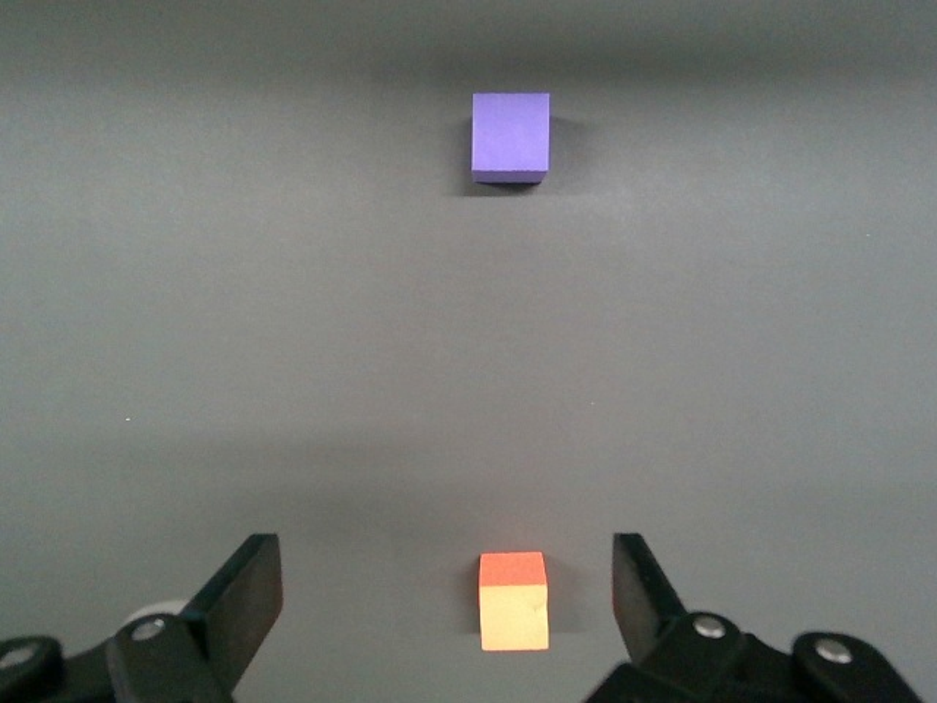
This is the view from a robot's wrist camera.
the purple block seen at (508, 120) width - 5.9 cm
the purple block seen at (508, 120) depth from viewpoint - 44.7 cm
